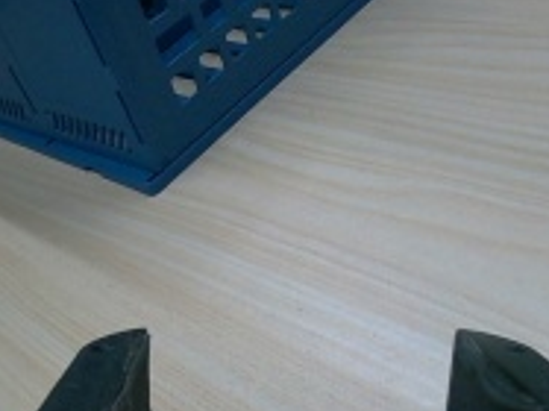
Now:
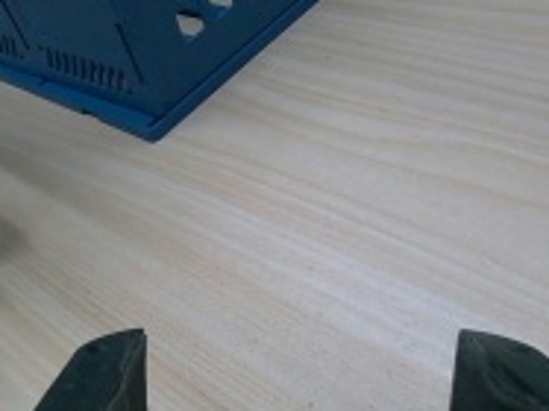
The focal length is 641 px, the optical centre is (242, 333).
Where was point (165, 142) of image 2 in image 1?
[164, 195]
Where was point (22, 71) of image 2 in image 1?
[29, 132]
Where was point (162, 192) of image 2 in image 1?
[162, 242]
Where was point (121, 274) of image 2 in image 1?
[125, 319]
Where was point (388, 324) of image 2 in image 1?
[372, 359]
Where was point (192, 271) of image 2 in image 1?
[190, 315]
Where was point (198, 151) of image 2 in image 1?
[194, 203]
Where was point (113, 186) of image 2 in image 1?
[115, 237]
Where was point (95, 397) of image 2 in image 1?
on the gripper
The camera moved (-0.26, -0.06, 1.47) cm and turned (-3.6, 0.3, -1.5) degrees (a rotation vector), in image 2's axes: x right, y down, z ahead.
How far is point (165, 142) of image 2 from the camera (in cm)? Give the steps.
Same point in image 1: (164, 195)
Lens distortion: small
Without the rotation = (164, 195) rotated by (3.6, -0.3, 1.5) degrees = (164, 150)
Disparity in y = 150 - 142 = 8 px, too small to triangulate
Depth by eye ≈ 25.4 cm
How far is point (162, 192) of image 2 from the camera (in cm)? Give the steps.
Same point in image 1: (162, 242)
Lens distortion: small
Without the rotation = (162, 242) rotated by (3.6, -0.3, 1.5) degrees = (161, 198)
Disparity in y = 198 - 192 = 6 px, too small to triangulate
Depth by eye ≈ 23.6 cm
